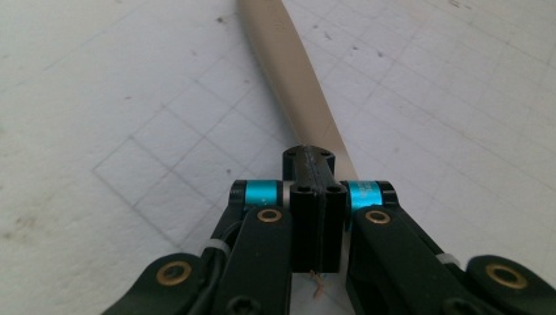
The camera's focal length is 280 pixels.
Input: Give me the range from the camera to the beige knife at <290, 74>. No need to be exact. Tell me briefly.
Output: Close to 13 cm.
